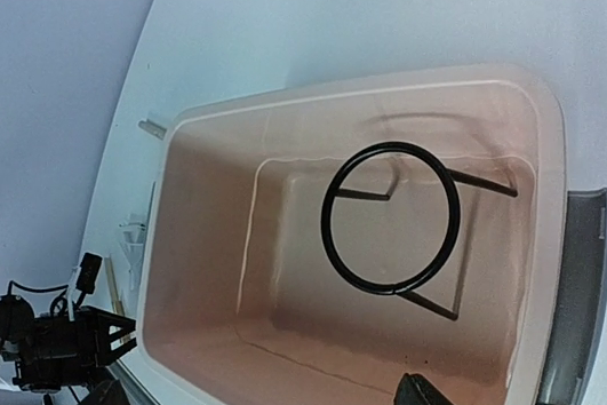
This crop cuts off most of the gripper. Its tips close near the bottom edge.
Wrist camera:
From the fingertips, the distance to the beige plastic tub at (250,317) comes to 12 in.
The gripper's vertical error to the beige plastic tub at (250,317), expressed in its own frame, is 7 in down.
